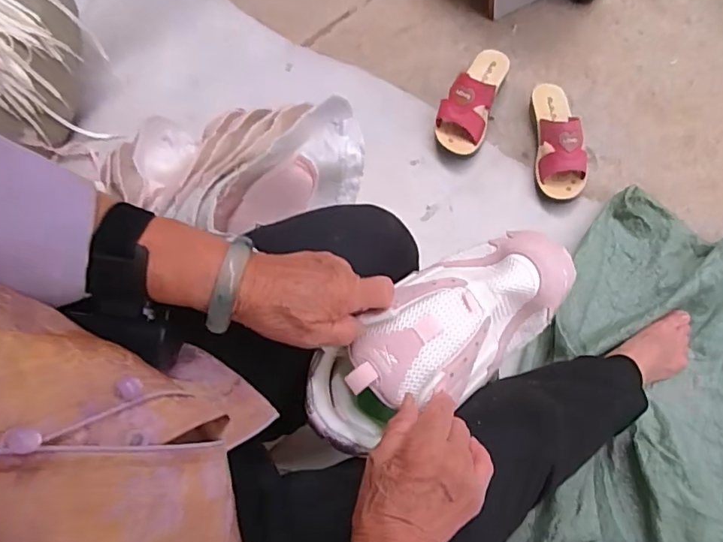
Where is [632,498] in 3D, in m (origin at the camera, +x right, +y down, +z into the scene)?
(0.370, 0.311, 0.625)

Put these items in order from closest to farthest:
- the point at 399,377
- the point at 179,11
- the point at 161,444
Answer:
the point at 161,444 < the point at 399,377 < the point at 179,11

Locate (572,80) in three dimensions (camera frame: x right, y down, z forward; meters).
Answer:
(0.397, -0.354, 0.950)

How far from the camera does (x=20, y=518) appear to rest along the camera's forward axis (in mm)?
201

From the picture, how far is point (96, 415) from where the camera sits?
234mm

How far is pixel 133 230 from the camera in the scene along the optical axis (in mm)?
336

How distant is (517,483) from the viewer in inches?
14.83

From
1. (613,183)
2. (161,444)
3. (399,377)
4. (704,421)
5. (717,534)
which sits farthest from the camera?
(613,183)

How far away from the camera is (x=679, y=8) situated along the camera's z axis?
0.984m

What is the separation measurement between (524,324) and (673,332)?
409mm

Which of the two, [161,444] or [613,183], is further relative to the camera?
[613,183]

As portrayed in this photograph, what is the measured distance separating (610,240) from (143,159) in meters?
0.662

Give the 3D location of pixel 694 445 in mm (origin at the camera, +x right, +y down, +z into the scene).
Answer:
(484, 253, 656)

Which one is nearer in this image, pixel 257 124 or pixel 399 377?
pixel 399 377

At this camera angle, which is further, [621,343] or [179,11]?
[179,11]

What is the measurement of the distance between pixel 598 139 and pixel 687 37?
0.303m

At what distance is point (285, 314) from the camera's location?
348 millimetres

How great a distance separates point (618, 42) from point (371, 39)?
1.563 feet

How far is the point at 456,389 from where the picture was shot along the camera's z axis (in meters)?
0.394

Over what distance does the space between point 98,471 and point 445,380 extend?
0.230 metres

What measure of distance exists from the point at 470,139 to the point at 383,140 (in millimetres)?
155

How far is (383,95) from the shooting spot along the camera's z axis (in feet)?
3.164

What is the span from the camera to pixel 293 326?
351 mm
